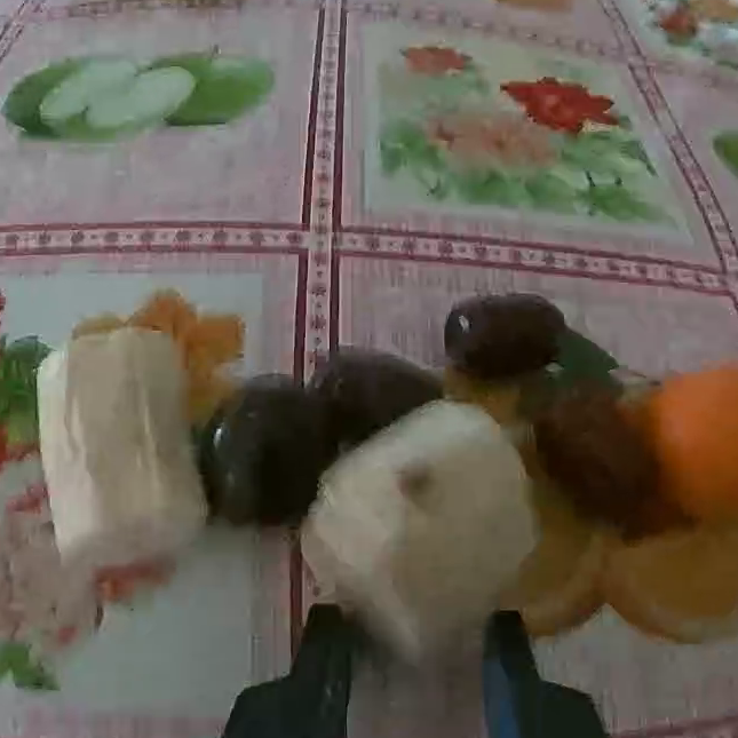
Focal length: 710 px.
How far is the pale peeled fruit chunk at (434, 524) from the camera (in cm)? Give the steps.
Actual size ≈ 4.0 cm
Opposite edges: (325, 593), (523, 469)
Size in the image = √((523 − 325)² + (593 − 469)²) = 234 px
Distance from the camera = focal length × actual size ÷ size in the image = 710 × 4.0 ÷ 234 = 12.1 cm
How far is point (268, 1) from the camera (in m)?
0.213
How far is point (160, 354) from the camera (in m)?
0.119
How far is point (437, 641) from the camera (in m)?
0.117
